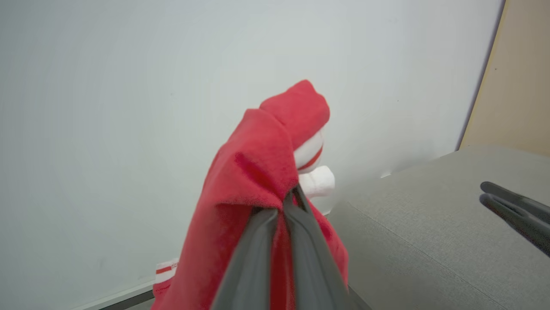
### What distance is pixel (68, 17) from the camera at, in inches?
It's 13.4 in away.

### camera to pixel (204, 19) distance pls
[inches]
Its depth is about 17.6 in.

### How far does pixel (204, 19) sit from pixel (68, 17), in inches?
~9.3 in

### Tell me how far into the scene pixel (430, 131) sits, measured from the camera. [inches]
It's roughly 45.3 in from the lens.

